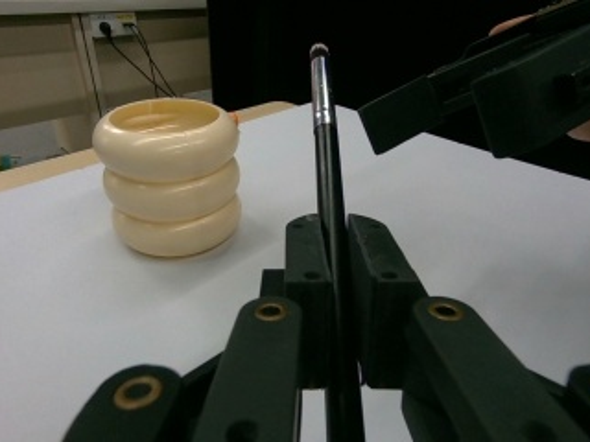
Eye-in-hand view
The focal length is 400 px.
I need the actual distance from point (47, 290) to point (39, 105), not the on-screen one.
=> 146.7 cm
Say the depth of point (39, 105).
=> 144.2 cm
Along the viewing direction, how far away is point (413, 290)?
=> 7.1 cm
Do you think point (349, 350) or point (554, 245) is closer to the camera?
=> point (349, 350)
